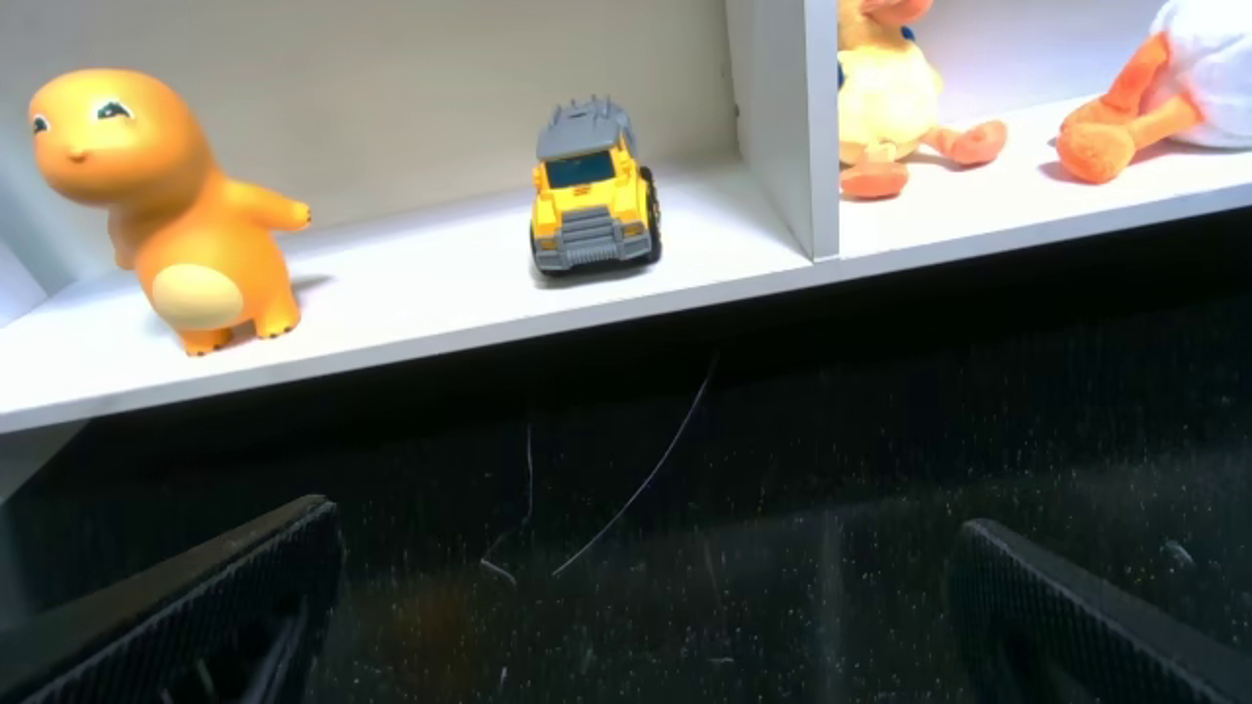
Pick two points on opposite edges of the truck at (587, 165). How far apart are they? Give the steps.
Physical span ≈ 8.7 cm
Edge pixels: (580, 102), (599, 269)
Span in the image = √((599 - 580)² + (269 - 102)²) = 168 px
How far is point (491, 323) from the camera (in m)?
0.303
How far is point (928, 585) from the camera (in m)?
0.244
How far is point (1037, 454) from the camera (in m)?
0.286
